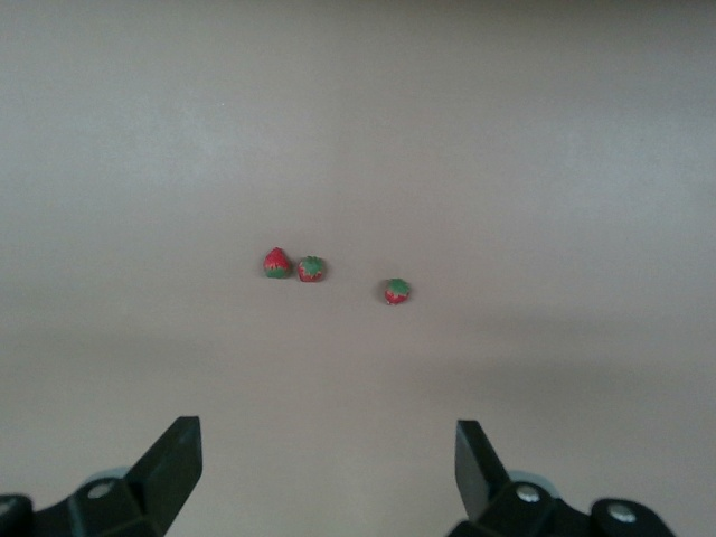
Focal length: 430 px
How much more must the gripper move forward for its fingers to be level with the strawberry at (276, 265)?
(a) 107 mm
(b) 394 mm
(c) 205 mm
b
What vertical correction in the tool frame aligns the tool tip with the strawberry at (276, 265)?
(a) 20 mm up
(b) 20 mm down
a
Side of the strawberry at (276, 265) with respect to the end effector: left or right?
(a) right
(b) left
b
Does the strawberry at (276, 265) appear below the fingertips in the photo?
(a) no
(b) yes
a
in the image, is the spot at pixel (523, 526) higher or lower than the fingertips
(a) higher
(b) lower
b
